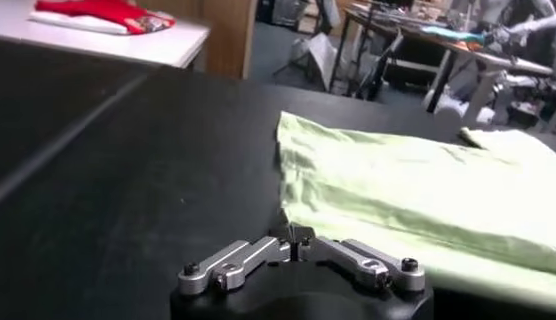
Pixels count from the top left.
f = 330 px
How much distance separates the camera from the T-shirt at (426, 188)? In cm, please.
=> Maybe 36.3 cm.
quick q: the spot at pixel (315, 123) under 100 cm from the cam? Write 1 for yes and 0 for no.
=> 1
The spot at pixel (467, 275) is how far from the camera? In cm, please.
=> Looks like 23.7 cm.
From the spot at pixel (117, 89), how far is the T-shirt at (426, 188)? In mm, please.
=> Just about 435 mm.
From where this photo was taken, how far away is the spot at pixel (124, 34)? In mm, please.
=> About 731 mm from the camera.
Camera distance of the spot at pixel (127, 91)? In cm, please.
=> Somewhere near 47.4 cm.
